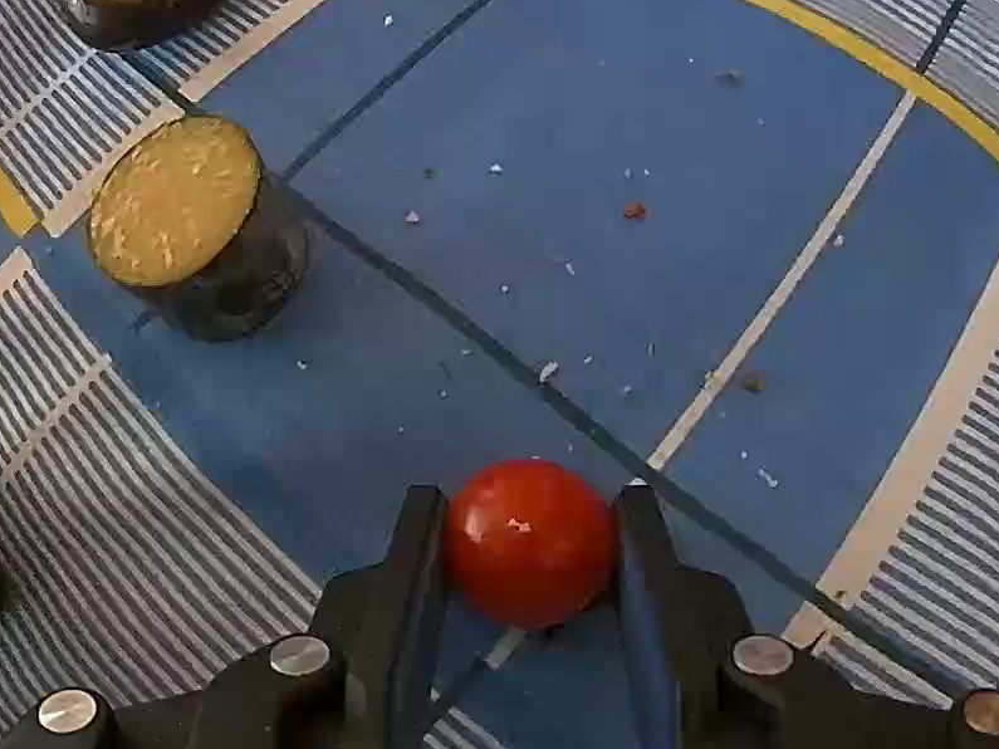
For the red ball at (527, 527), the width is 0.026 meters.
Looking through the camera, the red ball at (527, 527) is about 0.107 meters away.
